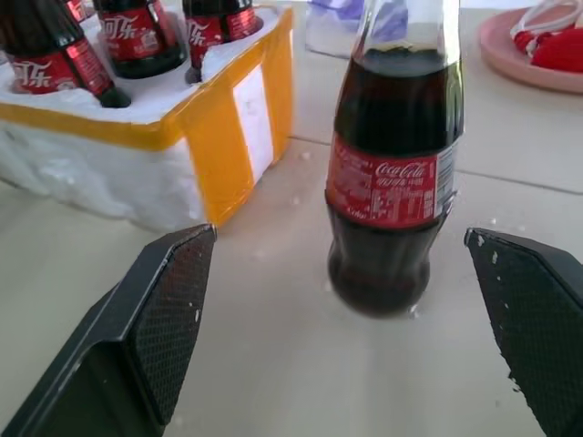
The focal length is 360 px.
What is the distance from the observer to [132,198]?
0.755 feet

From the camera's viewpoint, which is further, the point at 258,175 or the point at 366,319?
the point at 258,175

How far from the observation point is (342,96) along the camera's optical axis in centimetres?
14.2

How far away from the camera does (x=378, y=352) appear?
7.65 inches

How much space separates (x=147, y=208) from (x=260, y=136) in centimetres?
9.6

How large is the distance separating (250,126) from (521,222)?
201 mm

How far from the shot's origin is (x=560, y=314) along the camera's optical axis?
65mm

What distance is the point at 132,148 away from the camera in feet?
0.61

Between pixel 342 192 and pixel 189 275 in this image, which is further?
pixel 342 192

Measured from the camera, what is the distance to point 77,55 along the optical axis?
8.83 inches

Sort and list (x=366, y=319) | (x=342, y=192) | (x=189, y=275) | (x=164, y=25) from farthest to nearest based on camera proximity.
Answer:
1. (x=164, y=25)
2. (x=366, y=319)
3. (x=342, y=192)
4. (x=189, y=275)

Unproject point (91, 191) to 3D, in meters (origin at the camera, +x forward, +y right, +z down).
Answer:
(0.248, -0.136, -0.018)

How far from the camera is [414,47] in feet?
0.39

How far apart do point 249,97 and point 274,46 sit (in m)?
0.05

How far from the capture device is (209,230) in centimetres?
9.9

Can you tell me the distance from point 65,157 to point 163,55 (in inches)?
4.50

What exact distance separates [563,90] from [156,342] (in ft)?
1.49

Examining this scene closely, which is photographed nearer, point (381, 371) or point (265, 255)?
point (381, 371)

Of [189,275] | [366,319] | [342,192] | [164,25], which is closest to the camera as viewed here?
[189,275]

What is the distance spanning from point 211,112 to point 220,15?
78mm

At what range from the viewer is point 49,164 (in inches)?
9.64

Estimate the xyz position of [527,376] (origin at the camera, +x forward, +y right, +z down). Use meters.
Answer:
(0.074, 0.050, 0.033)

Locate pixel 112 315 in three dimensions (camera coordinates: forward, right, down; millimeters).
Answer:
(60, -29, 16)
